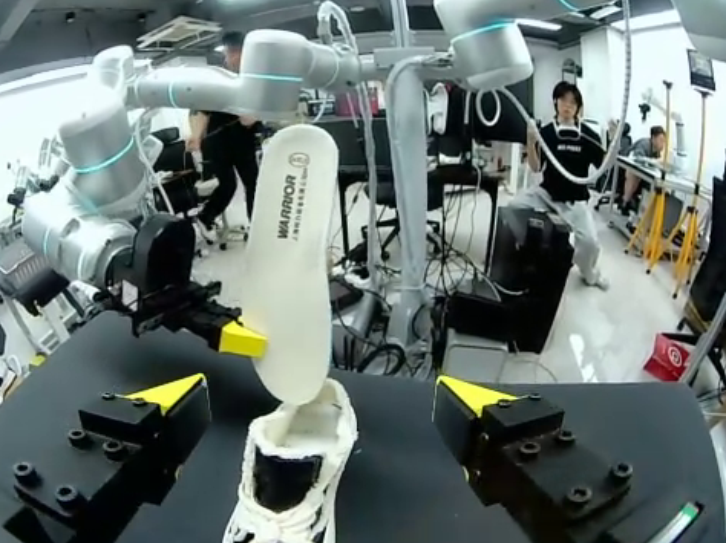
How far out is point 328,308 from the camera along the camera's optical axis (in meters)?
0.256

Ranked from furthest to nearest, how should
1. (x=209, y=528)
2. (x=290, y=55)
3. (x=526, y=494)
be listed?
(x=290, y=55)
(x=209, y=528)
(x=526, y=494)

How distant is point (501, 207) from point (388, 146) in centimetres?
64.1

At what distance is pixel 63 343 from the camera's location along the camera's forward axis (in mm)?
442

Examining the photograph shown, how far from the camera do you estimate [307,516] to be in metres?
0.192

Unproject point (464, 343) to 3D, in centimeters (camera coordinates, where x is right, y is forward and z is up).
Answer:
(36.0, 107.7, -24.9)

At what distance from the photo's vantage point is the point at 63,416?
0.300 metres

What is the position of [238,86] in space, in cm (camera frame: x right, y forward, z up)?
(-21.9, 49.2, 34.3)

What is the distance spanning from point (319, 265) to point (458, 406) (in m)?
0.177

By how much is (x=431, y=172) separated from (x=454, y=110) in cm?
45.2

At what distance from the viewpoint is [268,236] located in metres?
0.255

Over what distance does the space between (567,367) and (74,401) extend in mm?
1779

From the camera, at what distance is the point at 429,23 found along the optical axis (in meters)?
3.906

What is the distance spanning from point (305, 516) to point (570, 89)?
240.7cm

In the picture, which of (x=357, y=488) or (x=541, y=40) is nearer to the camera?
(x=357, y=488)

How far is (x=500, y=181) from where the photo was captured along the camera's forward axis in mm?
1307

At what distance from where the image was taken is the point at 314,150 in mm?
241

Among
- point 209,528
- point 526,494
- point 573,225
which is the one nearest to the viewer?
point 526,494

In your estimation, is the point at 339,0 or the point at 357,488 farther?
the point at 339,0

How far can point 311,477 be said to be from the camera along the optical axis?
0.670ft

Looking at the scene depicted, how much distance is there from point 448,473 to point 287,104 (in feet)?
2.079

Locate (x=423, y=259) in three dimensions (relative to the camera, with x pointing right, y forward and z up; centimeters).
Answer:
(22.0, 116.4, 4.4)

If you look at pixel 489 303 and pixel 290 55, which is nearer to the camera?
pixel 290 55
